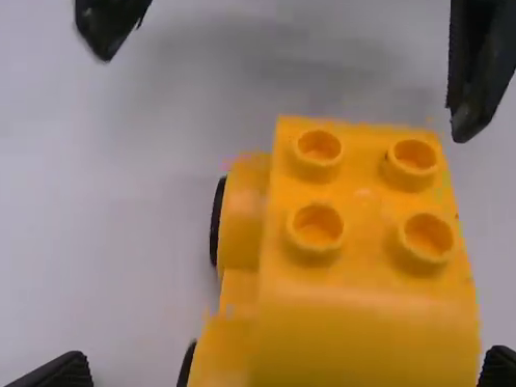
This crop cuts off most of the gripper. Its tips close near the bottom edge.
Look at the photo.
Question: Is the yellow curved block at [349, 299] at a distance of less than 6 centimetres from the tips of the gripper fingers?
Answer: Yes

